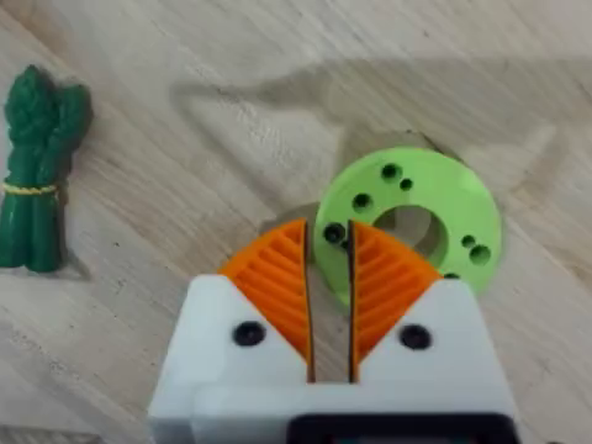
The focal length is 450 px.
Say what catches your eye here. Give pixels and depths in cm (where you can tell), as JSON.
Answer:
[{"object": "bright green ring-shaped disc", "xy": [416, 221]}, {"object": "dark-green toy vegetable", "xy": [35, 173], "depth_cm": 22.1}]

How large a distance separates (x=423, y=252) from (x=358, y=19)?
118mm

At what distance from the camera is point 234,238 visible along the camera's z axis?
0.785 feet

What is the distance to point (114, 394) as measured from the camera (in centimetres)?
26.7

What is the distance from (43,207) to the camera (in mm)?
228

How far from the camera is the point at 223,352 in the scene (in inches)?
5.40

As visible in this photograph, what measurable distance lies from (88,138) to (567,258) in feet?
0.831

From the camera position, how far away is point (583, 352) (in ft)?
0.775

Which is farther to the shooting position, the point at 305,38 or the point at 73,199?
the point at 73,199

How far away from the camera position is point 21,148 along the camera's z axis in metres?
0.213

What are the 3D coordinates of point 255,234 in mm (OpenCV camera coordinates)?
(-21, 7, 238)

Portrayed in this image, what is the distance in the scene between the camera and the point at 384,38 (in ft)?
0.693

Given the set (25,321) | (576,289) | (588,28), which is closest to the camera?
(588,28)

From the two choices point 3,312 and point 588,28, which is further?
point 3,312

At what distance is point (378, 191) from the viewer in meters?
0.206

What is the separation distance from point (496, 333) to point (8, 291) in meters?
0.268

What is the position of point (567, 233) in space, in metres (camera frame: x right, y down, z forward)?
(0.139, 0.006, 0.223)

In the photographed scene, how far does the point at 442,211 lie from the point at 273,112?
0.311ft
